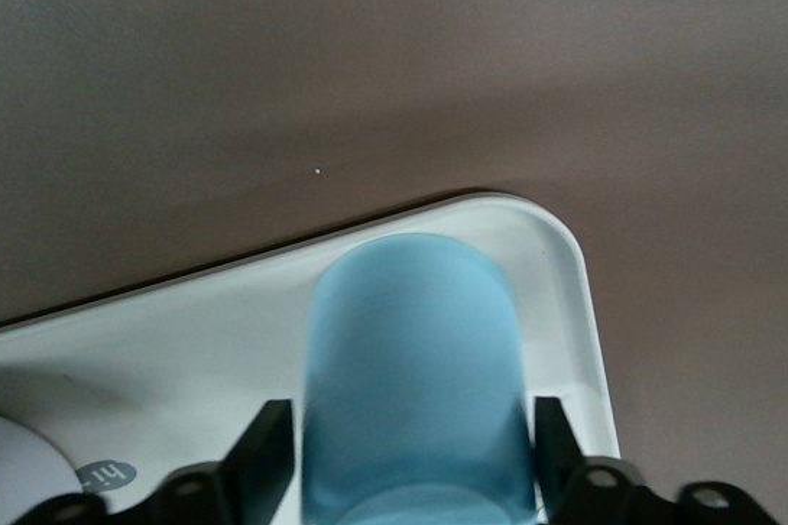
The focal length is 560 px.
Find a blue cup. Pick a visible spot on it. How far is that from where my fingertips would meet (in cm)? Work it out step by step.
Where the fingertips would meet: at (414, 420), depth: about 16.4 cm
Blue cup: at (415, 397), depth: about 13.2 cm
Ahead = object depth - fingertip depth = 13.2 - 16.4 = -3.2 cm
Right of the fingertips: about 0.2 cm
Down from the fingertips: about -1.8 cm
Total distance = sqrt(ahead^2 + right^2 + down^2) = sqrt((-3.2)^2 + 0.2^2 + (-1.8)^2) = 3.7 cm
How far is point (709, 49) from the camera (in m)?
0.174
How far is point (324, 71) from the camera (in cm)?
16.6
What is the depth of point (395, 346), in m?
0.142
